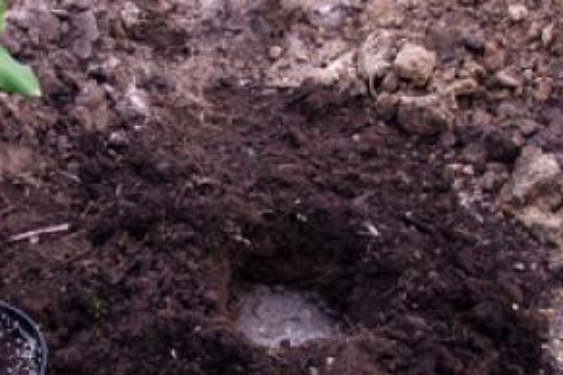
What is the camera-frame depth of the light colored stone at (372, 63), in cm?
418.8
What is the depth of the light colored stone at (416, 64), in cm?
405.5
